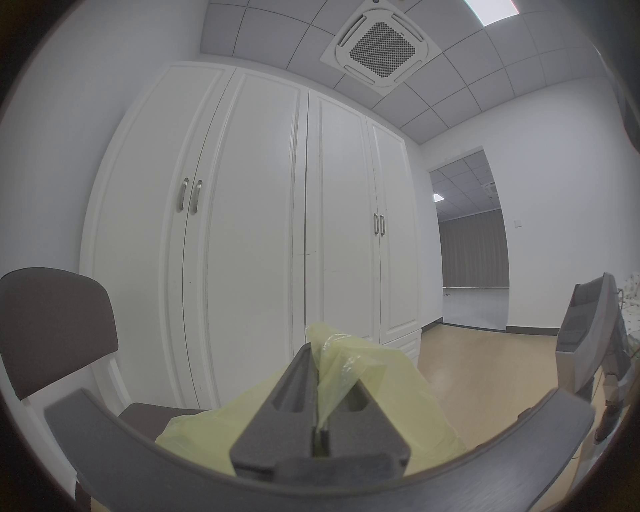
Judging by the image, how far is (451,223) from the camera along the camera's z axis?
16.849 ft

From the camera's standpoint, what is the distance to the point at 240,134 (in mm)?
532

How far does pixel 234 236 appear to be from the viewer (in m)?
0.51

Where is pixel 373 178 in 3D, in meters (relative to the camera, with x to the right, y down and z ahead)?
(0.284, -0.415, 0.847)

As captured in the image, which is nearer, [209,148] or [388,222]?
[209,148]

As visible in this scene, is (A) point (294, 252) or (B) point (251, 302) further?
(A) point (294, 252)

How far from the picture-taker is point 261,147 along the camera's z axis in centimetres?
56.9

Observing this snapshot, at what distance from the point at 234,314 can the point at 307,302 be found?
0.25m

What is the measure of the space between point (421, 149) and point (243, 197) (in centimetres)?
324.7

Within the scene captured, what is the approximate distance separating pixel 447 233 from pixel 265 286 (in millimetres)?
6448

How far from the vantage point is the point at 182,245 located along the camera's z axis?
16.95 inches

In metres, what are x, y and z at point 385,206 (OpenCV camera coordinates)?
(0.345, -0.266, 0.868)

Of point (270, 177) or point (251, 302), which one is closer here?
point (251, 302)

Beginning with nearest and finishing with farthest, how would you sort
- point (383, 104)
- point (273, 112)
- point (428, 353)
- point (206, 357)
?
point (206, 357)
point (273, 112)
point (428, 353)
point (383, 104)

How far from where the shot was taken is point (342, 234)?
715 millimetres

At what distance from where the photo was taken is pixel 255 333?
1.692 feet

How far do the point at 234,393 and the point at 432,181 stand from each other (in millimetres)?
4753

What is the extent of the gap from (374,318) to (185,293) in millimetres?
763

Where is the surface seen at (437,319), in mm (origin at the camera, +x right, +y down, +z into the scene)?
(1723, 916, 2158)

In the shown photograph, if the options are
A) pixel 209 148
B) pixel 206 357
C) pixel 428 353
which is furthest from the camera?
pixel 428 353

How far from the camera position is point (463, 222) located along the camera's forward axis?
4815 mm

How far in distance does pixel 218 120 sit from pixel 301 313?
31.26 inches

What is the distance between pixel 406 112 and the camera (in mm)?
1827
